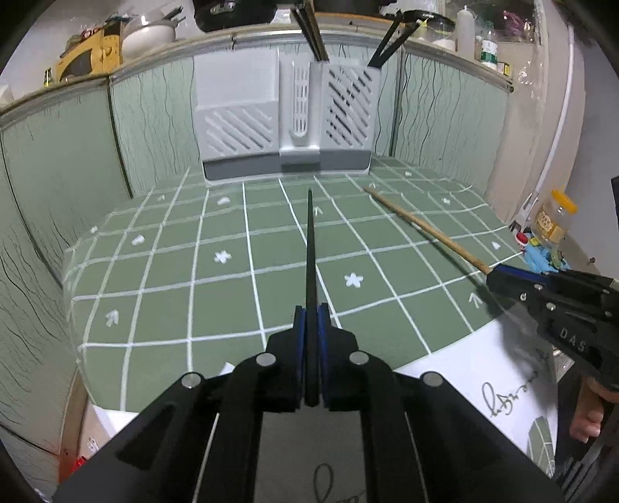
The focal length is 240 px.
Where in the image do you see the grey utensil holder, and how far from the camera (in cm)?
(284, 115), 25.9 cm

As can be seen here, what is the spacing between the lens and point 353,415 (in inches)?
4.05

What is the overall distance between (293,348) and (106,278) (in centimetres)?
19.9

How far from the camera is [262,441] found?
0.09 meters

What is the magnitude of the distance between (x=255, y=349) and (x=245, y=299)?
0.04m

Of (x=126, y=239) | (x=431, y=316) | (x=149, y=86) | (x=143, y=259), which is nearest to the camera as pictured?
(x=431, y=316)

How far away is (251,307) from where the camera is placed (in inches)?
6.08

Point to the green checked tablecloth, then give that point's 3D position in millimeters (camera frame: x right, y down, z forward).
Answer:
(162,293), at (-113, 29, 157)

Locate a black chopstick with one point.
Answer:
(310,247)

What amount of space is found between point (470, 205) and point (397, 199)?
126 millimetres

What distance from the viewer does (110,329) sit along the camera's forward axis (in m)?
0.13

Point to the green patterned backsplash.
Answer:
[58, 163]

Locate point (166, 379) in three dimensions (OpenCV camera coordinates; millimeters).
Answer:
(-85, 73, 109)

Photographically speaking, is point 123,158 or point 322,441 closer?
point 322,441

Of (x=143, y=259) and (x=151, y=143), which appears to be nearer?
(x=143, y=259)

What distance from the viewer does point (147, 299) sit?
0.499ft

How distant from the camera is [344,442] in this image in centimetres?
9.1

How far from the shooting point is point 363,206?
0.26m

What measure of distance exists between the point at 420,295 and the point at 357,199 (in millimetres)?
146

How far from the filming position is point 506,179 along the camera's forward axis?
1.913 ft

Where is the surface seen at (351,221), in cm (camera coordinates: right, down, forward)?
(4.3, -3.5, 23.5)
